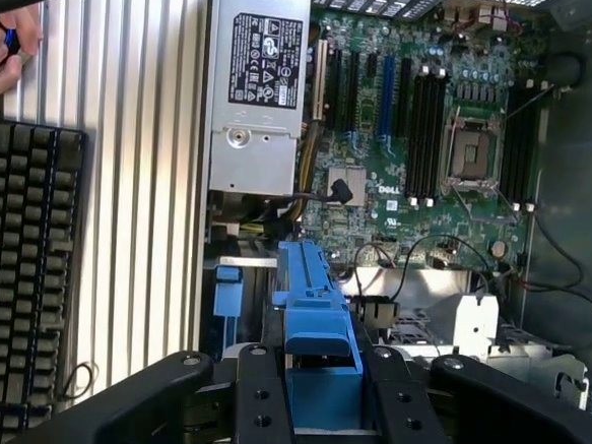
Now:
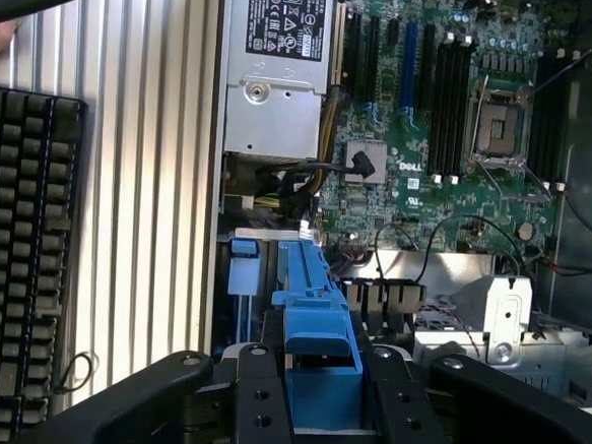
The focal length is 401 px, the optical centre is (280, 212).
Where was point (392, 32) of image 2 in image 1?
[371, 65]
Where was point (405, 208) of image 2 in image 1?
[384, 228]
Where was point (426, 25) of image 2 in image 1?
[403, 59]
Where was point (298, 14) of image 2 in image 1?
[275, 68]
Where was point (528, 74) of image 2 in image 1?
[500, 102]
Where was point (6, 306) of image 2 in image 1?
[14, 321]
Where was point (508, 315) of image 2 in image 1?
[476, 330]
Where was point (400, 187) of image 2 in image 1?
[379, 209]
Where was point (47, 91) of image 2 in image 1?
[51, 124]
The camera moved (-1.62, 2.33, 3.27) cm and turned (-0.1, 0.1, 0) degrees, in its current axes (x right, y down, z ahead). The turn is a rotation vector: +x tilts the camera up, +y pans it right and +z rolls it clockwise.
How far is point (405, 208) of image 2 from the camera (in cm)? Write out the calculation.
In image 1: (384, 228)
Lens distortion: small
Corrected for the turn = (384, 228) rotated by (0.1, -0.1, 0) degrees = (383, 227)
Disparity in x = 383 - 405 = -22 px
Pixels from centre = 383 - 280 = 103 px
Depth = (focal length * move right - pixels from centre * move ahead) / disparity = (401 * (-1.62) - 103 * 3.27) / (-22) = (-649.62 - 336.81) / (-22) = -986.43 / (-22) = 44.8 cm
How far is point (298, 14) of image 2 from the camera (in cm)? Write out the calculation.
In image 1: (275, 68)
Lens distortion: small
Corrected for the turn = (275, 68) rotated by (0.1, -0.1, 0) degrees = (274, 67)
Disparity in y = 67 - 14 = 53 px
Pixels from centre = 67 - 212 = -145 px
Depth = (focal length * move down - pixels from centre * move ahead) / disparity = (401 * 2.33 - (-145) * 3.27) / 53 = (934.33 - (-474.15)) / 53 = 1408.48 / 53 = 26.6 cm
